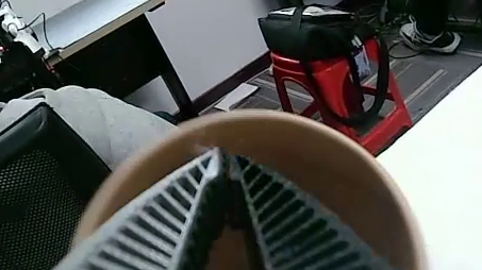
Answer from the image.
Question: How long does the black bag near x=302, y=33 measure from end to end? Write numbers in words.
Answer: forty centimetres

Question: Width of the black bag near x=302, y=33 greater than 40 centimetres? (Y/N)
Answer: N

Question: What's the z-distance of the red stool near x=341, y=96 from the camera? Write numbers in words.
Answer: one hundred forty-two centimetres

